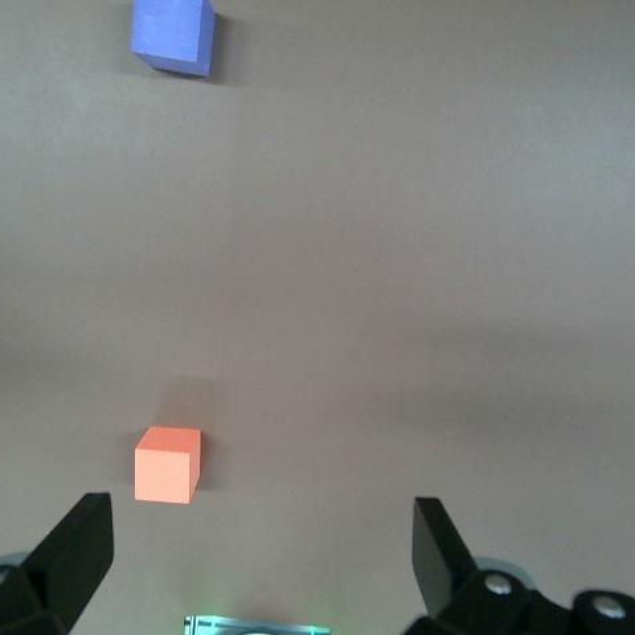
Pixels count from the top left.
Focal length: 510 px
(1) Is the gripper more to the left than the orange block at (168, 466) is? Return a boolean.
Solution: false
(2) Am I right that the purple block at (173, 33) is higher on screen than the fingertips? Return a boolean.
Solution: true
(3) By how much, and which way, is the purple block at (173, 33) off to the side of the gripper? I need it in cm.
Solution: 9.9 left
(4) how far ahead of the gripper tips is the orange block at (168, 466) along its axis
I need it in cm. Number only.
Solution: 38.2
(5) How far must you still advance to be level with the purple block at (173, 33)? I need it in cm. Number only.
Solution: 32.2
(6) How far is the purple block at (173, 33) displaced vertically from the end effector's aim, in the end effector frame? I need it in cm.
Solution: 27.8 up
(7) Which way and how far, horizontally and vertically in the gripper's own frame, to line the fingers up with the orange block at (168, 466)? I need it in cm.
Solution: 13.0 left, 14.6 down
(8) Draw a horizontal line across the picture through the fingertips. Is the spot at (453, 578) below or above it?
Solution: below
